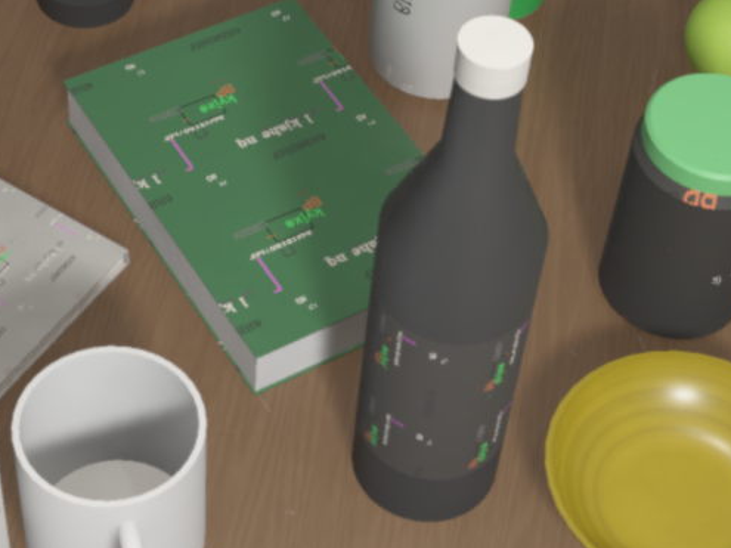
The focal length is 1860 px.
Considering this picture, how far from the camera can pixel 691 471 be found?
974 mm

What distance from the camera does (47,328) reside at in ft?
3.257

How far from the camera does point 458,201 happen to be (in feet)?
2.573

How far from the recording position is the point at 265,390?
991 millimetres

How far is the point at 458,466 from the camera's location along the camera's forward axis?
0.911 meters

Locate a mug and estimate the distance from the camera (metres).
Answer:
[112,454], 0.949 metres

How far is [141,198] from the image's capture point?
1.037 metres

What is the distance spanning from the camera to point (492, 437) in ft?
2.983

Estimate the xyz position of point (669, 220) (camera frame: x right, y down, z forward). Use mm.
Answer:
(156, -27, 958)

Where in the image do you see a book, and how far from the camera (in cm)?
[251, 180], 103.9 cm

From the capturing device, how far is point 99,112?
3.489 feet

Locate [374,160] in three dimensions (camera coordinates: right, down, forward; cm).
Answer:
(0.5, -6.4, 105.5)
